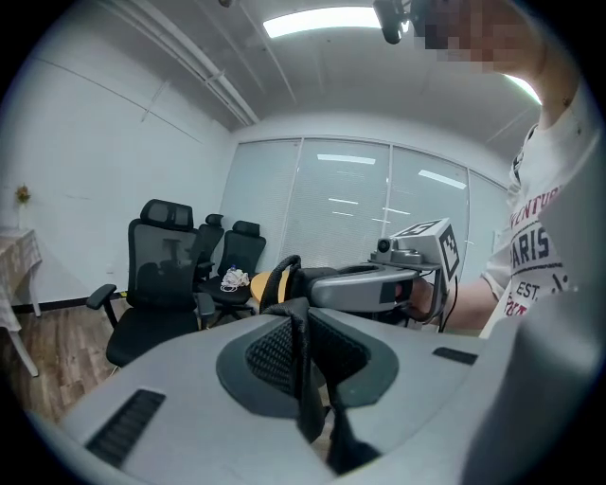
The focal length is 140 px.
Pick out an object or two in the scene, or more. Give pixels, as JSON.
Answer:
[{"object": "black strap", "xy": [305, 379]}]

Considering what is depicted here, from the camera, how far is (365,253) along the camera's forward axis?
4.698 ft

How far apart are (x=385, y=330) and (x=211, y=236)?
2073 millimetres

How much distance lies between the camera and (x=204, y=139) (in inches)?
63.57

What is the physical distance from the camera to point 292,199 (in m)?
1.675

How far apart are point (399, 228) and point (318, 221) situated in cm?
87.7

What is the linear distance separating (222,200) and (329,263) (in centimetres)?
179.9

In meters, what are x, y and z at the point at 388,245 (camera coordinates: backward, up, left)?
(-0.168, -0.007, -0.110)

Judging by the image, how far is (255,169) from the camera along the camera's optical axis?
184.4 centimetres

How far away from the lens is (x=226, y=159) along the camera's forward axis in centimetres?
199.1

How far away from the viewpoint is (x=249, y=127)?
192.0cm

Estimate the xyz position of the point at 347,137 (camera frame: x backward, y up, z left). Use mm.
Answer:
(-1491, 1261, -553)

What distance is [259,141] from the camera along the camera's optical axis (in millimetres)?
1855

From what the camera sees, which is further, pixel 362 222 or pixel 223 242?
pixel 223 242

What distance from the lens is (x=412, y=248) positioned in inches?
5.92

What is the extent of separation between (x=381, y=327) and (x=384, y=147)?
6.526ft

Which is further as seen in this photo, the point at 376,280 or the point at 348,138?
the point at 348,138

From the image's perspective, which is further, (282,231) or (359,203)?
(282,231)
